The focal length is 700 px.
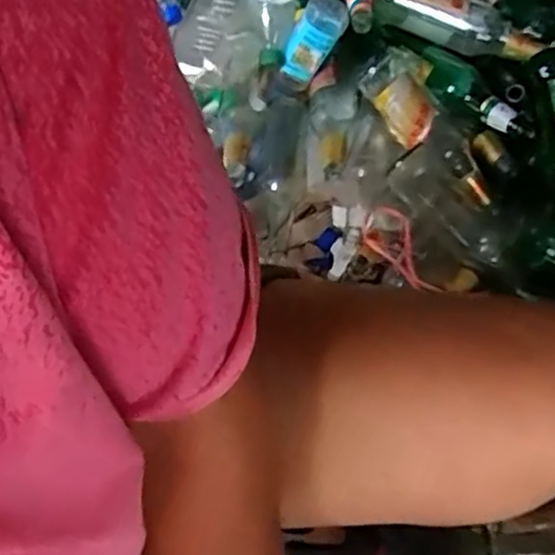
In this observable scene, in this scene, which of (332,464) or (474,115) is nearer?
(332,464)

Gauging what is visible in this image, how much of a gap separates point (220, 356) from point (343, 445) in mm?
114

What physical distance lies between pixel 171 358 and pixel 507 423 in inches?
6.92

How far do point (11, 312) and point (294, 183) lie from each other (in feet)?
2.61

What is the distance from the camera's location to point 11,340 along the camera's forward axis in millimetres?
200

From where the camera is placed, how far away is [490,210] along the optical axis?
953 mm

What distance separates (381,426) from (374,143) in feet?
2.23

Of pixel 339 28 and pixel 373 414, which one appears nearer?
pixel 373 414

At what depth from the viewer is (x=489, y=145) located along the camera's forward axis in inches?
37.78

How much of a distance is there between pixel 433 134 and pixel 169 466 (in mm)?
743

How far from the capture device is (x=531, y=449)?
355 mm

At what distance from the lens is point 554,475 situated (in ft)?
1.21

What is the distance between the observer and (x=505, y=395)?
0.35 m

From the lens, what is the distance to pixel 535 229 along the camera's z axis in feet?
2.90

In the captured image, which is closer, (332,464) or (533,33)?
(332,464)

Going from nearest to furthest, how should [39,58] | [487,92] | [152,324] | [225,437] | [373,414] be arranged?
[39,58], [152,324], [225,437], [373,414], [487,92]

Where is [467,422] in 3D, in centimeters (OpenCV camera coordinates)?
(9.8, 7.5, 36.1)

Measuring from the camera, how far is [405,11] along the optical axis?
991 millimetres

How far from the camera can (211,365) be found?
309 mm

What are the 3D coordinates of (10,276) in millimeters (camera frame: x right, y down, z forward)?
(-73, 0, 190)

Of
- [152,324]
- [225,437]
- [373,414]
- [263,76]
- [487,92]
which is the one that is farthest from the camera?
[263,76]

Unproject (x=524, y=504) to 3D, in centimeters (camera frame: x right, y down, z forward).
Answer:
(13.9, 12.7, 39.2)

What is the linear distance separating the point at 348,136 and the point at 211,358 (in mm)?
757
